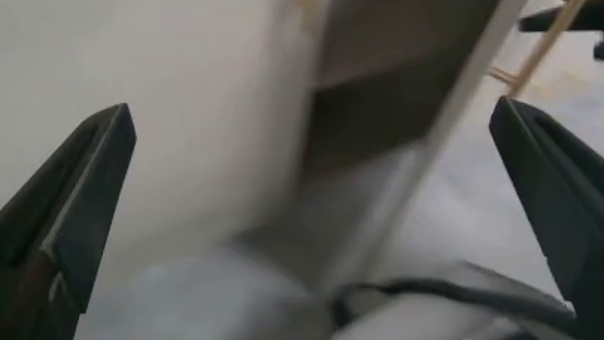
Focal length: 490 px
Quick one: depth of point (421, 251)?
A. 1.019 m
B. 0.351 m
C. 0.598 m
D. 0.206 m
A
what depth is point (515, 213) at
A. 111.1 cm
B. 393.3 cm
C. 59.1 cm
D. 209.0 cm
A
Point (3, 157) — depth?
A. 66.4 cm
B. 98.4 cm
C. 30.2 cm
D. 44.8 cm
D
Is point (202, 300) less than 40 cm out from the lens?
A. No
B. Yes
A
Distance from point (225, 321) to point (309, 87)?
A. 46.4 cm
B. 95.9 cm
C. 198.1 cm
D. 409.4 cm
A
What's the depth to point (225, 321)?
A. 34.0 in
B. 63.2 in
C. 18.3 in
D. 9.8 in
A
